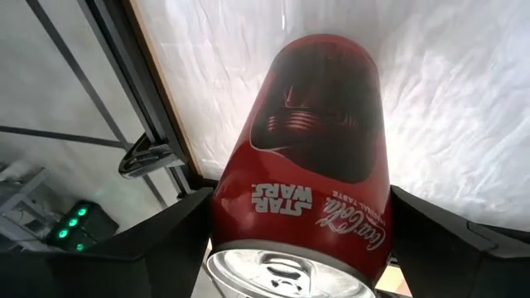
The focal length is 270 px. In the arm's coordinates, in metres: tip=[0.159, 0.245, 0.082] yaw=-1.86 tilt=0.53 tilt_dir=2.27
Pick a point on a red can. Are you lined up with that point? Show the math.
Red can: at (310, 149)
Spot straight below the gripper: (292, 198)
Gap right in the picture ≈ 0.004 m
Gap up in the picture ≈ 0.031 m
Picture right, in the arm's axes = (cos(yaw), sin(yaw)) = (cos(-1.86), sin(-1.86)) = (-0.285, -0.958)
Picture up, in the arm's axes = (-sin(yaw), cos(yaw)) = (0.958, -0.285)
Move = gap right * picture right + gap up * picture up = 0.004 * (-0.285, -0.958) + 0.031 * (0.958, -0.285) = (0.029, -0.013) m
Goal = tip + move = (0.159, 0.245) + (0.029, -0.013) = (0.188, 0.232) m
Distance to move = sqrt(0.029^2 + (-0.013)^2) = 0.032 m
Lined up (within 0.02 m)? 0.032 >= 0.02, so no
